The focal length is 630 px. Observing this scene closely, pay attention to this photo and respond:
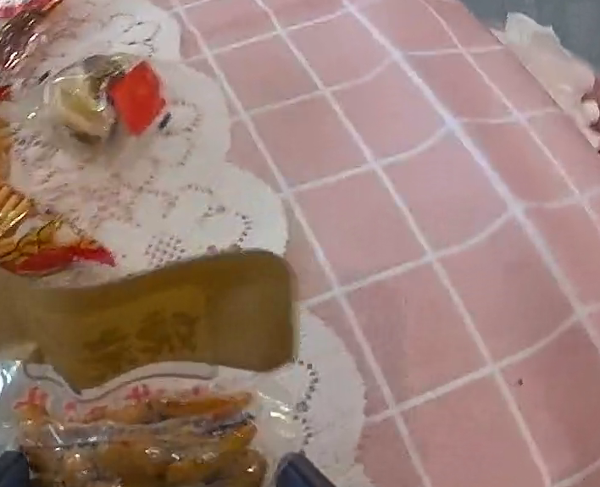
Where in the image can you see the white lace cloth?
(208,196)

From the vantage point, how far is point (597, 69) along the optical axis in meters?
0.92

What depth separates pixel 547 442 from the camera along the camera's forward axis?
19.5 centimetres

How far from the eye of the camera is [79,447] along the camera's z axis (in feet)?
0.39

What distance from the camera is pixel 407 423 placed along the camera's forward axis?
20.0 cm

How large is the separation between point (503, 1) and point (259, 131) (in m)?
0.89

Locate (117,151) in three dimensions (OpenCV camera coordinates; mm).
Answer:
(-79, -42, 271)

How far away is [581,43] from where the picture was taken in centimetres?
95.0

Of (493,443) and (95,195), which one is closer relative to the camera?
(493,443)

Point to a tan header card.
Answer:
(148, 314)

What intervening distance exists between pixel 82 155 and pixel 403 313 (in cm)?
15.4

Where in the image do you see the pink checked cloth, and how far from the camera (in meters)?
(419, 170), 0.265 meters

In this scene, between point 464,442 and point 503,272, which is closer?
point 464,442

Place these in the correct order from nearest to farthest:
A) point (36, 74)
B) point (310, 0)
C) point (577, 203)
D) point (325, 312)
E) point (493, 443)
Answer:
1. point (493, 443)
2. point (325, 312)
3. point (577, 203)
4. point (36, 74)
5. point (310, 0)

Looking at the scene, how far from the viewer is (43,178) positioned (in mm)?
262

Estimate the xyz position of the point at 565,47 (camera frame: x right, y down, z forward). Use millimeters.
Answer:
(446, -324, 944)

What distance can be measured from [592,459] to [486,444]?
0.04 m

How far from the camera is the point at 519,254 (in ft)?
0.78

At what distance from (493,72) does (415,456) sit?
19.4 centimetres

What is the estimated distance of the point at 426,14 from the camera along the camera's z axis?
1.067ft

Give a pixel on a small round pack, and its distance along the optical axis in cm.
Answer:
[106, 102], 24.3 cm
